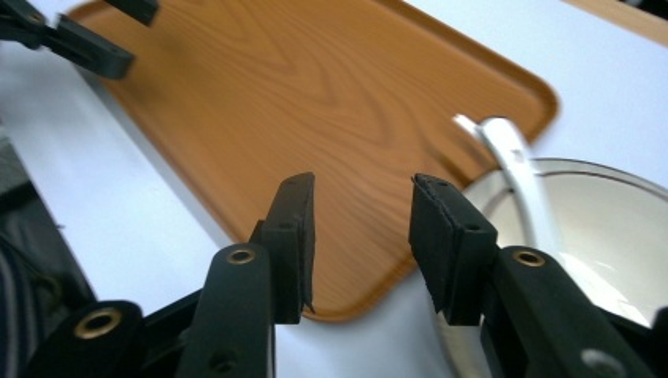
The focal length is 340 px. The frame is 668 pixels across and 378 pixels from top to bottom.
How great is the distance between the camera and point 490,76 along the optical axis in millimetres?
292

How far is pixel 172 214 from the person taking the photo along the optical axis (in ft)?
0.729

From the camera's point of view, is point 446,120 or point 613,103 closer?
point 446,120

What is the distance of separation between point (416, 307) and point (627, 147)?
215 millimetres

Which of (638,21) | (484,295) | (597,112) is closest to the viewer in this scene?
(484,295)

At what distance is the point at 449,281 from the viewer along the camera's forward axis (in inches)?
3.08

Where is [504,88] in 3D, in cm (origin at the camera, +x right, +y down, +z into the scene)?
(14.4, -8.4, 28.4)

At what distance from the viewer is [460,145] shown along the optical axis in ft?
0.818

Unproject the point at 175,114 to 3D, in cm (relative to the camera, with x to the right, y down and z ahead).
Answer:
(-12.2, -5.9, 26.4)

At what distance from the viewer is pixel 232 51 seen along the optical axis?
30.3 cm

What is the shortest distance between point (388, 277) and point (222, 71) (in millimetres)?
217

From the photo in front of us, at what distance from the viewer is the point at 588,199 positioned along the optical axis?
0.529 feet

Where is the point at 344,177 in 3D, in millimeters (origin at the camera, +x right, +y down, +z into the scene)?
(8, -9, 234)

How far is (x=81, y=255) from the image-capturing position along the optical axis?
207 millimetres

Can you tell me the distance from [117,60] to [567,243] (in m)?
0.275

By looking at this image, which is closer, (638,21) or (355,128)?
(355,128)

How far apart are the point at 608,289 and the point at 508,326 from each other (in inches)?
5.97

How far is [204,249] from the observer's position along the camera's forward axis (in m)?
0.210

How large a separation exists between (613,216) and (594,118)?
15.3cm

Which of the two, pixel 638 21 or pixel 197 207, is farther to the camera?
pixel 638 21

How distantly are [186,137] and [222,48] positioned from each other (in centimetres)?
10.4

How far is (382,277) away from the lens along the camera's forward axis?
197 mm

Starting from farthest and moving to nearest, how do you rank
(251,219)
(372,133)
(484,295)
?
(372,133), (251,219), (484,295)
